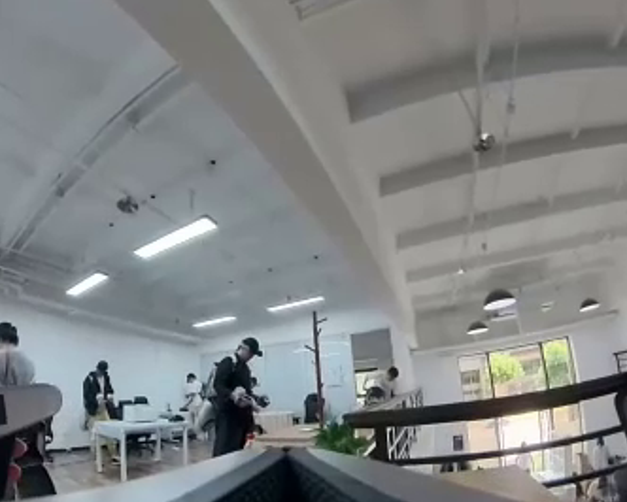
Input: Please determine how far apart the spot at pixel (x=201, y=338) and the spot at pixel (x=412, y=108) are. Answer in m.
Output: Just about 7.008 m.
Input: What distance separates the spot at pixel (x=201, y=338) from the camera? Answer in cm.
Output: 711.7 cm or so.
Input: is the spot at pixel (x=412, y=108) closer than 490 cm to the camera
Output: Yes.
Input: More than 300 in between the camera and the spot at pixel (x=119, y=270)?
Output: No.
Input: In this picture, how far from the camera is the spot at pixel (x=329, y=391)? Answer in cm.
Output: Roughly 608.3 cm from the viewpoint.
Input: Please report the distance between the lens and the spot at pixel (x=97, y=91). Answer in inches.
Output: About 82.0 in.
